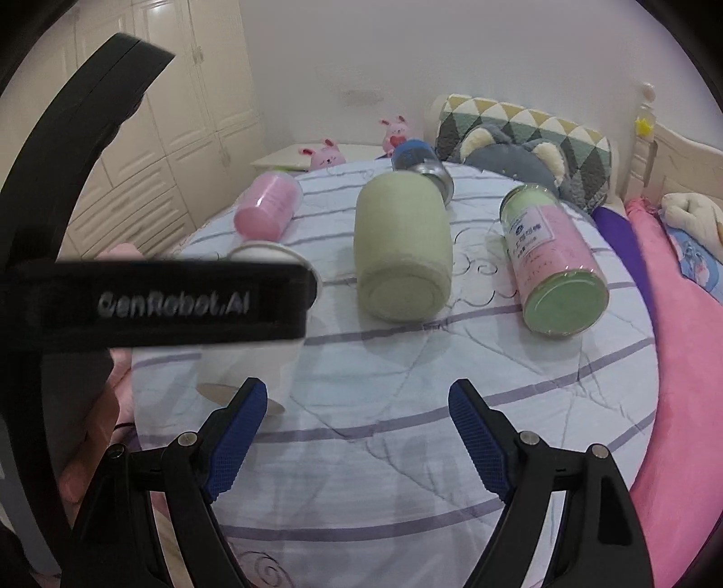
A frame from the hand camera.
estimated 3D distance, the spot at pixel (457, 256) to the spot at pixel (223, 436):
23 centimetres
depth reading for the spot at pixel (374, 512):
11 centimetres
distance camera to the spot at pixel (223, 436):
7 centimetres
